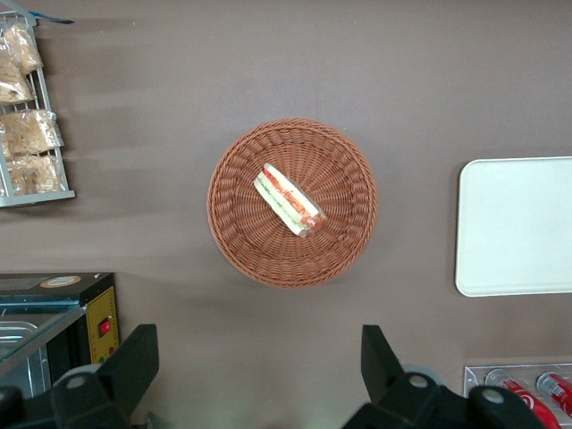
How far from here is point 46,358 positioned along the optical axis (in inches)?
20.42

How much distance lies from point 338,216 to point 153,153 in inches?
13.69

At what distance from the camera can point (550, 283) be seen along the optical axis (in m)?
0.666

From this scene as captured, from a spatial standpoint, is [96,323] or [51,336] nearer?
[51,336]

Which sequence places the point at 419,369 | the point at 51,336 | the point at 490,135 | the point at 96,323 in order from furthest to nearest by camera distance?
the point at 419,369, the point at 490,135, the point at 96,323, the point at 51,336

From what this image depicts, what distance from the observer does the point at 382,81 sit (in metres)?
0.604

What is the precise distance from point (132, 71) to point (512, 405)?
2.194ft

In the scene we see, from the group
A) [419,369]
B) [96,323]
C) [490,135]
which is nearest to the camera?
[96,323]

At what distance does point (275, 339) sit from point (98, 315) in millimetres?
318

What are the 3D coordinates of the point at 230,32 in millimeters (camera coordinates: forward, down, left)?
(585, -316, 99)

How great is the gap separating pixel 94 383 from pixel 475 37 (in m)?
0.724

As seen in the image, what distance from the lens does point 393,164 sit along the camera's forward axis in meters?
0.628

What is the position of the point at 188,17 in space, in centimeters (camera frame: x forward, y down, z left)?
(57.9, -33.9, 16.9)

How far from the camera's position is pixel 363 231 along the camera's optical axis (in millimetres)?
589

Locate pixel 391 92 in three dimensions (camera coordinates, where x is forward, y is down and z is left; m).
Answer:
(0.607, -0.223, -0.180)

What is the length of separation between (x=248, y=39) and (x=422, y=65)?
303 mm

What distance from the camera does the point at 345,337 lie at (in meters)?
0.675

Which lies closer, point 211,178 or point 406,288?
point 211,178

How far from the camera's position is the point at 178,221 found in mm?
634

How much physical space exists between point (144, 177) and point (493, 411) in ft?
2.065

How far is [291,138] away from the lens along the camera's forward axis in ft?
1.935

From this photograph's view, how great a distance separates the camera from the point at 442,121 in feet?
2.022
